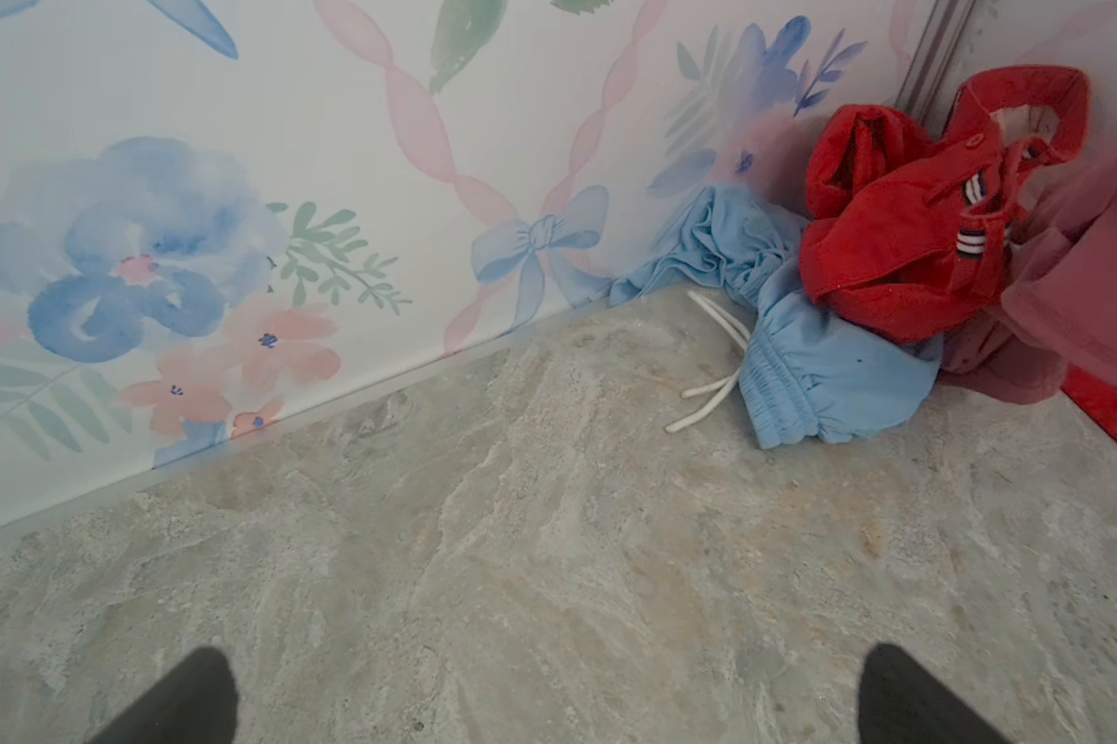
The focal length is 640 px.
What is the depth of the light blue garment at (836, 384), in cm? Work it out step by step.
Real size ≈ 13.1 cm
Edge pixels: (752, 339), (904, 420)
Apparent size = √((904 − 752)² + (420 − 339)²) = 172 px
Distance from the camera = focal length × real size / apparent size = 640 × 13.1 / 172 = 48.7 cm
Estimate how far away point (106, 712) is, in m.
0.34
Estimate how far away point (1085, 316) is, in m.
0.39
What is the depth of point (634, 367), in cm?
56.1
